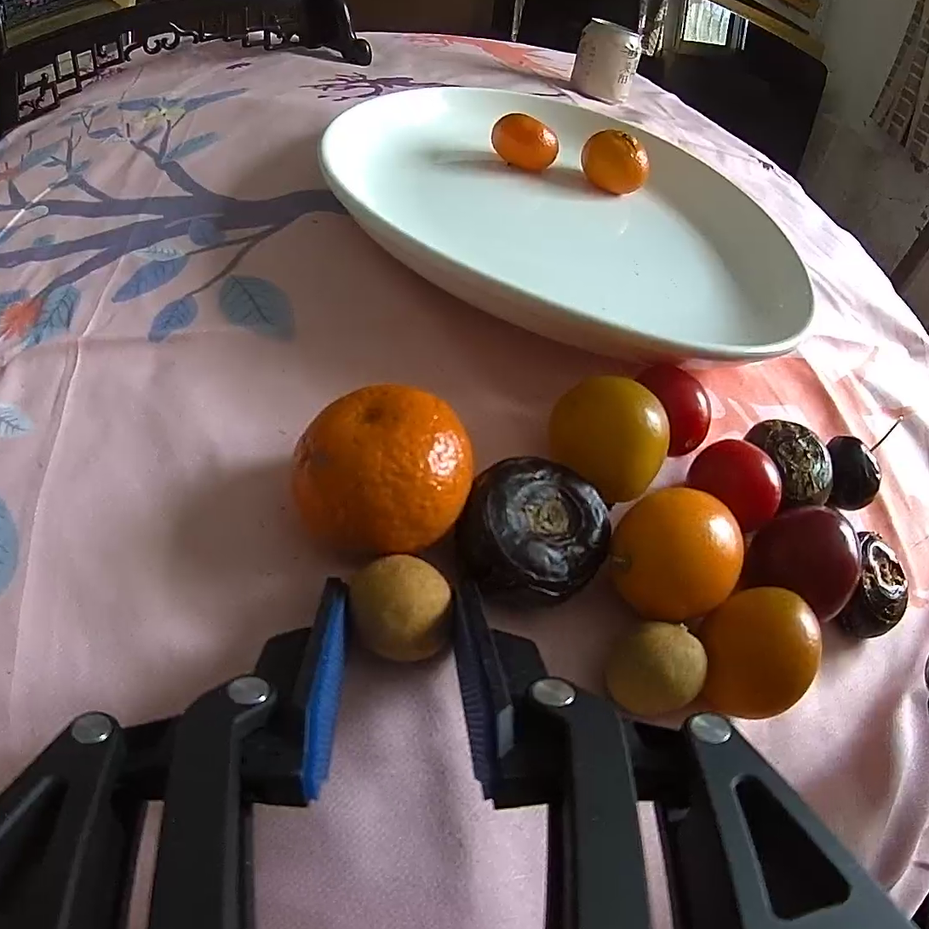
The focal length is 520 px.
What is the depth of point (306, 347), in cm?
17.5
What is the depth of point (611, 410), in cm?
13.3
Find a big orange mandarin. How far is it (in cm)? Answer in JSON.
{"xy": [382, 467], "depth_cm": 11.3}
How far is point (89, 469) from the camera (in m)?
0.140
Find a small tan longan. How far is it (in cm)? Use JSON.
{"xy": [399, 620], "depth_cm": 10.7}
